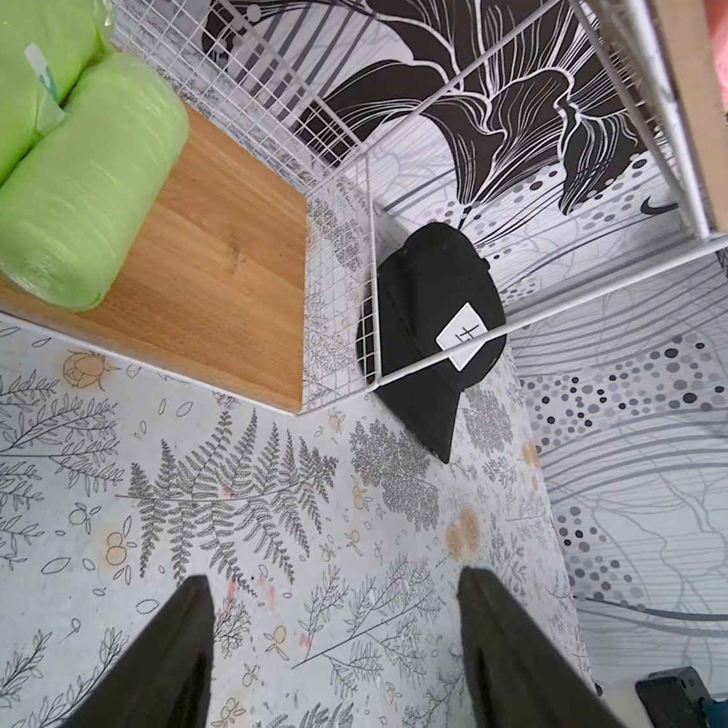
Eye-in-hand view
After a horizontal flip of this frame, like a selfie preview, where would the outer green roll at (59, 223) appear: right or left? right
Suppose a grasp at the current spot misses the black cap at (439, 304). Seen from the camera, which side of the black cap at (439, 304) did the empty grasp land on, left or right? left
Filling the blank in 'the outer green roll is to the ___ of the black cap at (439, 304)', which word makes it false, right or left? right
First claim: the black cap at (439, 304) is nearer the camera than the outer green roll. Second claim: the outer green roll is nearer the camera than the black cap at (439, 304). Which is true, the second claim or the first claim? the second claim
